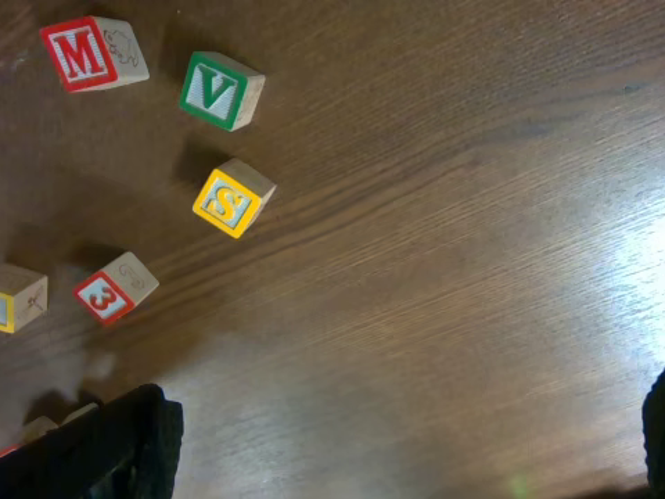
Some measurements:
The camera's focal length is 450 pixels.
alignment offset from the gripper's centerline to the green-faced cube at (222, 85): left by 8.5 centimetres, up by 5.2 centimetres
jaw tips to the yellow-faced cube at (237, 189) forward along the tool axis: 16.6 centimetres
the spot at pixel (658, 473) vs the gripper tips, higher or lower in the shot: lower
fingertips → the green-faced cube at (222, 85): 19.5 centimetres
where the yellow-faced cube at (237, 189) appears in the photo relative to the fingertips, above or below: above
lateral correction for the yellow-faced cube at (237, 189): left
